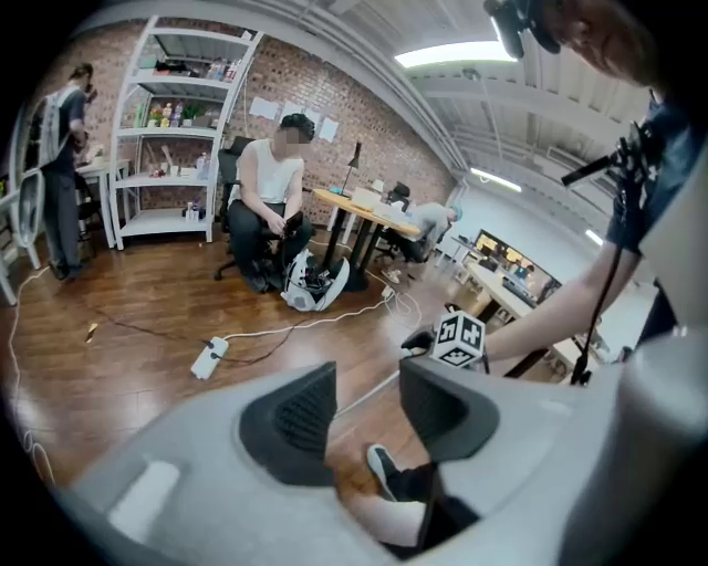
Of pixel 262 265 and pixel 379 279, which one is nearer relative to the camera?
pixel 262 265

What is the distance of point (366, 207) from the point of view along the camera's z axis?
3.404 ft

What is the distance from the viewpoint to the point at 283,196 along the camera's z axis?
1.031m

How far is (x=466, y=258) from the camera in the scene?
4.691 m

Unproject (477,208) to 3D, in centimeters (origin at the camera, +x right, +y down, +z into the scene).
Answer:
(349.5, -215.0, 412.8)

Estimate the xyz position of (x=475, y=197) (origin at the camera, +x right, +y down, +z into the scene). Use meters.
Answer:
(3.454, -2.500, 4.103)

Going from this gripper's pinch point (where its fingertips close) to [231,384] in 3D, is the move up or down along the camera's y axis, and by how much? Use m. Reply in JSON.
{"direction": "down", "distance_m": 0.411}

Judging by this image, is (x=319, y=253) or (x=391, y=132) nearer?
(x=319, y=253)

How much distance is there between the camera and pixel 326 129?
1760mm

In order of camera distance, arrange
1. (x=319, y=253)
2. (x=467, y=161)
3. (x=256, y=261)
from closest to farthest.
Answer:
1. (x=256, y=261)
2. (x=319, y=253)
3. (x=467, y=161)

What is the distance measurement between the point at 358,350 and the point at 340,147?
2620mm

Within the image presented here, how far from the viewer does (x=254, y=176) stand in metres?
0.770

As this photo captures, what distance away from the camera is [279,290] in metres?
1.186

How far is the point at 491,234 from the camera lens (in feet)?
13.025

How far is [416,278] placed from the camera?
249.7 cm

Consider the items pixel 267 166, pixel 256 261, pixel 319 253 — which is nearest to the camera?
pixel 267 166

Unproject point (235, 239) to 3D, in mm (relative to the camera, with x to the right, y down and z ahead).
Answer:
(-688, -226, 776)

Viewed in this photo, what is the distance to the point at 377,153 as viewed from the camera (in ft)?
7.992

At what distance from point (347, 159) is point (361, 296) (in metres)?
2.148

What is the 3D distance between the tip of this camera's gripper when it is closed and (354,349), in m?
0.976

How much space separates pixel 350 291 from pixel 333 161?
1.966 meters

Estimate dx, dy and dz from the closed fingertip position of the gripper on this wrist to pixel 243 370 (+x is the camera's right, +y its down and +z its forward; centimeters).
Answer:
(-55.6, 37.6, 52.4)

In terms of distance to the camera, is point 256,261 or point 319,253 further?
point 319,253

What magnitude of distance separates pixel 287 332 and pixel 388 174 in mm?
3213

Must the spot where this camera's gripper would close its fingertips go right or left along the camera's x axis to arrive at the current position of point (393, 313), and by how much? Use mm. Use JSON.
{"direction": "right", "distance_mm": 297}

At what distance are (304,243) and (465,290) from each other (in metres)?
3.214

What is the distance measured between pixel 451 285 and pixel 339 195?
2.590 meters
